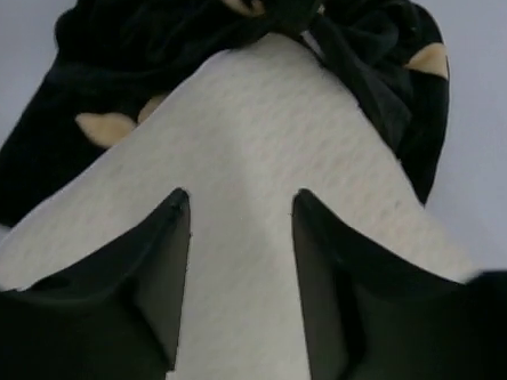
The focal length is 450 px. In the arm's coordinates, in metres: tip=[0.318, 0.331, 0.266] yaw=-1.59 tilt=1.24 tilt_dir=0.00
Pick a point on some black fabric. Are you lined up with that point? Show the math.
Black fabric: pixel (130, 40)
Where the gripper would land if lowered vertically: (260, 262)
Gap right in the image ~ -0.130 m
Gap up in the image ~ 0.230 m
Image right, in the arm's axes = (cos(yaw), sin(yaw)) = (cos(-1.59), sin(-1.59)) = (-0.019, -1.000)
Image up, in the arm's axes = (-sin(yaw), cos(yaw)) = (1.000, -0.019)
Move = gap right * image right + gap up * image up = -0.130 * (-0.019, -1.000) + 0.230 * (1.000, -0.019) = (0.232, 0.126) m
Goal = tip + move = (0.318, 0.331) + (0.232, 0.126) = (0.550, 0.457) m
Length of the move = sqrt(0.232**2 + 0.126**2) = 0.264 m
Lined up (within 0.02 m)? 0.264 >= 0.02, so no
